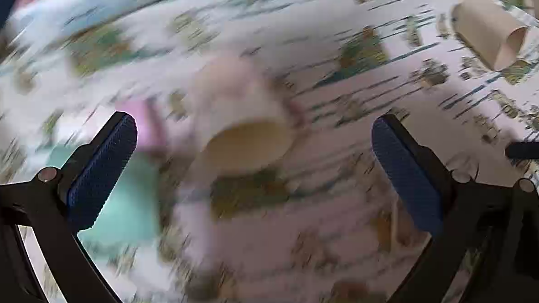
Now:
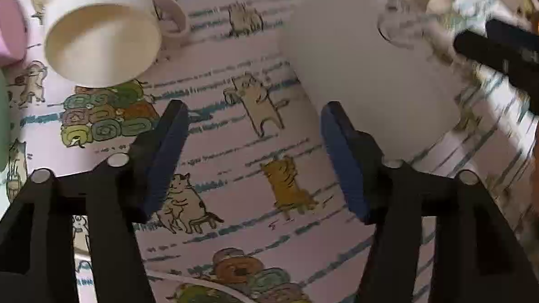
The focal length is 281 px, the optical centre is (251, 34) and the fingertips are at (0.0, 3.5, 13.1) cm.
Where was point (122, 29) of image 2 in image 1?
[263, 134]
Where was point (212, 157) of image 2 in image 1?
[332, 218]
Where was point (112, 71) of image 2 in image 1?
[255, 164]
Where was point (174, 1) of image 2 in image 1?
[293, 100]
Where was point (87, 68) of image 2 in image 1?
[236, 164]
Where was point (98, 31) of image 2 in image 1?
[244, 136]
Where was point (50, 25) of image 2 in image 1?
[208, 136]
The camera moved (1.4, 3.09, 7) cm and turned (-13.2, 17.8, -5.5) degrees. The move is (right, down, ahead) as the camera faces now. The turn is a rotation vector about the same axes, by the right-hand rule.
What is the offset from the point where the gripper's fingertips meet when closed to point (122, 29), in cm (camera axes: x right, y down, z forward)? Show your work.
Match in image 1: (263, 134)
Lens distortion: too large to triangulate
Depth by eye ≈ 18.8 cm
Right of the camera ≈ -9.3 cm
Down from the camera ≈ -0.3 cm
From the fingertips = (right, down, depth) - fingertips = (-9.3, -0.3, 18.8) - (0.0, 3.5, 13.1) = (-9.3, -3.8, 5.7) cm
Between the fingers? no
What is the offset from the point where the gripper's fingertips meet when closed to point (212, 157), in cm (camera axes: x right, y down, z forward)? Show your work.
Match in image 1: (332, 218)
Lens distortion: too large to triangulate
Depth by eye ≈ 16.5 cm
Right of the camera ≈ -2.5 cm
Down from the camera ≈ 7.9 cm
From the fingertips = (right, down, depth) - fingertips = (-2.5, 7.9, 16.5) - (0.0, 3.5, 13.1) = (-2.5, 4.4, 3.4) cm
Between the fingers? no
